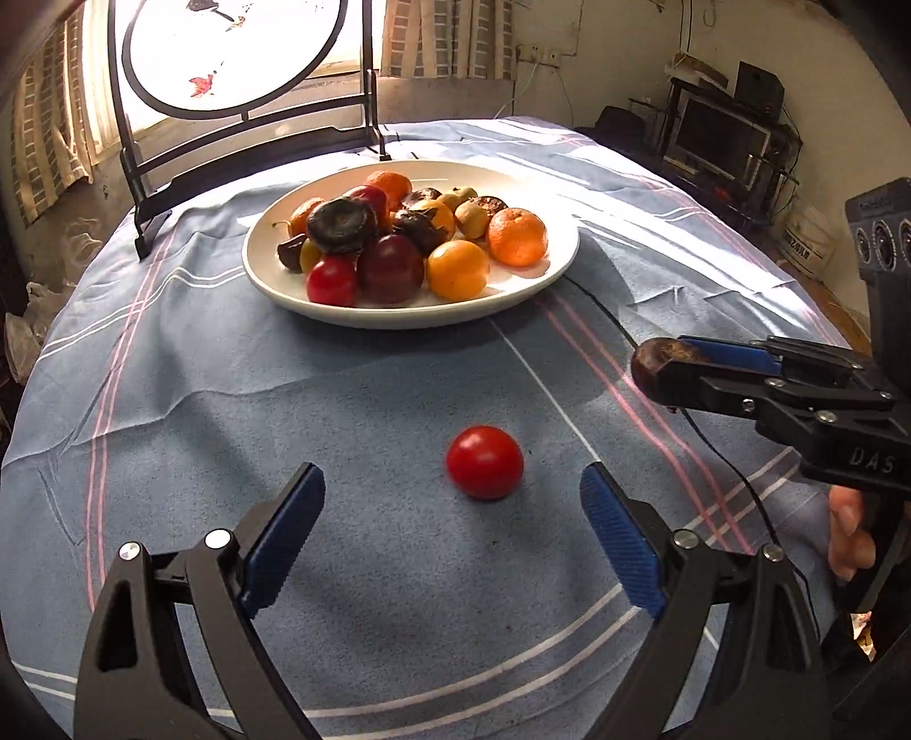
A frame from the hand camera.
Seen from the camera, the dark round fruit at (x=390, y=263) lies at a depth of 19.4 centimeters.
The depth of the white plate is 16.9 centimeters.
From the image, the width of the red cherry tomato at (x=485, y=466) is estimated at 3.2 centimeters.
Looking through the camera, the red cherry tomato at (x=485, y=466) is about 13.3 centimeters away.
